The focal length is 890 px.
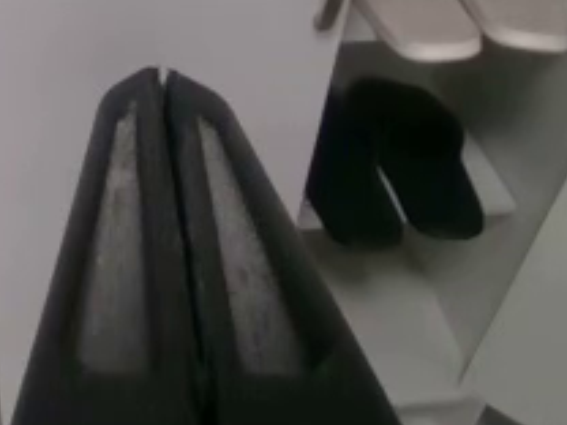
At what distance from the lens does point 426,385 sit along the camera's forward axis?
1096mm

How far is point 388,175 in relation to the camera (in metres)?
0.961

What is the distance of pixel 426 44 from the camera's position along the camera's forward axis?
716 mm

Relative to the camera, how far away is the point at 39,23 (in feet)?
1.799

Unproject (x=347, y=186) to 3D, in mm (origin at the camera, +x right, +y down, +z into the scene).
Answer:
(59, -27, 932)

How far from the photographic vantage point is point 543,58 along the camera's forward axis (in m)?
0.900

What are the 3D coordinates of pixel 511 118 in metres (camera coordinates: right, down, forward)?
(0.223, -0.097, 0.967)

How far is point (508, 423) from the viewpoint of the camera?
128.6cm

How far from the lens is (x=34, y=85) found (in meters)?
0.583

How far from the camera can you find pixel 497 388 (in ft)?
3.482

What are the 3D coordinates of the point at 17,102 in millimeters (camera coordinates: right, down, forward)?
(-181, -75, 588)

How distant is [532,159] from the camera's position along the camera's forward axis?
93.5cm
